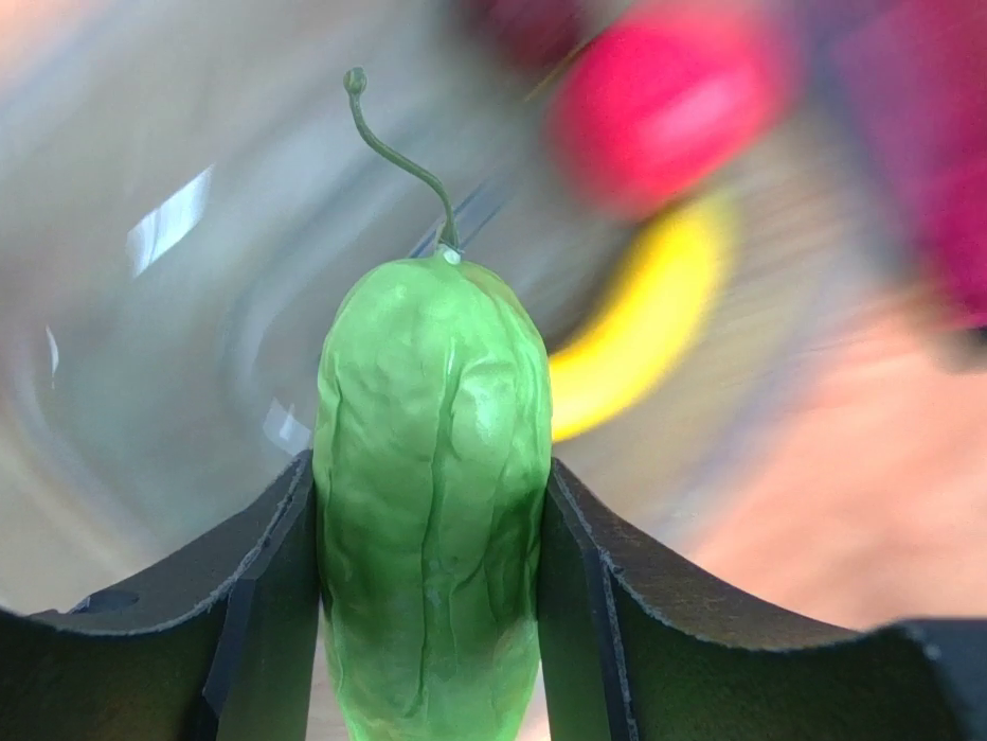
How distant is the grey-green tray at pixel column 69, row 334 from the gripper fingertips (centimetres)? -> 18.6
From the tips of the fingers, how far is it to the green cucumber (centimetres)? -> 4.1
